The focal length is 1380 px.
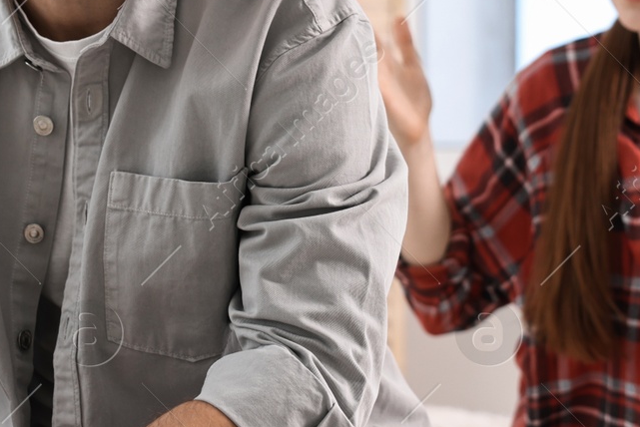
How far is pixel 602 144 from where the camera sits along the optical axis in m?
1.78

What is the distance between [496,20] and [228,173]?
2303 millimetres

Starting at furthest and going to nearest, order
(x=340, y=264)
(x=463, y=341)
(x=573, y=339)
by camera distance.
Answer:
(x=463, y=341) → (x=573, y=339) → (x=340, y=264)

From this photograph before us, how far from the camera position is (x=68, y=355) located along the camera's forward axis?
123cm

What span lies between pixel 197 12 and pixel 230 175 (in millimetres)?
162

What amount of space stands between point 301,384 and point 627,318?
2.50 feet

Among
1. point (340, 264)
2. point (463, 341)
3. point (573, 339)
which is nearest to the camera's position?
point (340, 264)

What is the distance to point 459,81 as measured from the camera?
136 inches

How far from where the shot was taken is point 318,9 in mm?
1258

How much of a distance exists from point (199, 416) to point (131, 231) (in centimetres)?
21

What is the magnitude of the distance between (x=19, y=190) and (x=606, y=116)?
84 cm

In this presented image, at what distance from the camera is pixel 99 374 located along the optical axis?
1.23 m

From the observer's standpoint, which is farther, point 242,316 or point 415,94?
point 415,94

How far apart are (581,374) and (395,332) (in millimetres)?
1293

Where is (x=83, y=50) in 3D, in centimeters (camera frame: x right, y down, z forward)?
(-22, -15, 126)

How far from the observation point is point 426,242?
184cm

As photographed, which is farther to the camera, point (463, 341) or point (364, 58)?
point (463, 341)

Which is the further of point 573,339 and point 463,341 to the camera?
point 463,341

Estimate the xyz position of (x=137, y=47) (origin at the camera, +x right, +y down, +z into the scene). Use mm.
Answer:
(-166, -151, 1244)

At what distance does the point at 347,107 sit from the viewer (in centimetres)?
121

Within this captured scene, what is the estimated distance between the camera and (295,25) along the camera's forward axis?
1.25 metres

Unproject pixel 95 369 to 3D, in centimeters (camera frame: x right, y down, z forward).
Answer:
(-20, 14, 123)

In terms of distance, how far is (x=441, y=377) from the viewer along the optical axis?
3.30 metres
